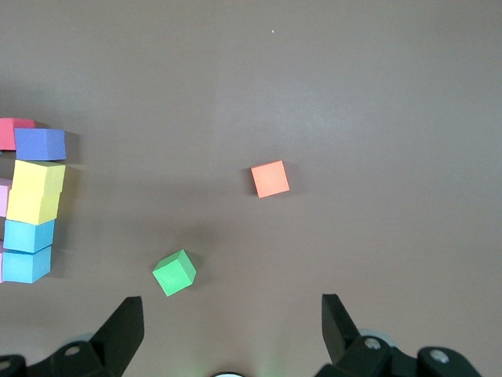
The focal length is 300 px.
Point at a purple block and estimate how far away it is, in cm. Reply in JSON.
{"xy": [39, 144], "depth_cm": 57.5}
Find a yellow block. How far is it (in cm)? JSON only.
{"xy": [39, 178], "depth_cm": 58.2}
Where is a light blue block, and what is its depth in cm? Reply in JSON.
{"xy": [25, 237], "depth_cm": 60.5}
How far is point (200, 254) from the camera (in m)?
0.676
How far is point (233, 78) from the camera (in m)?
0.622
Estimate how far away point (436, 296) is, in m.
0.703
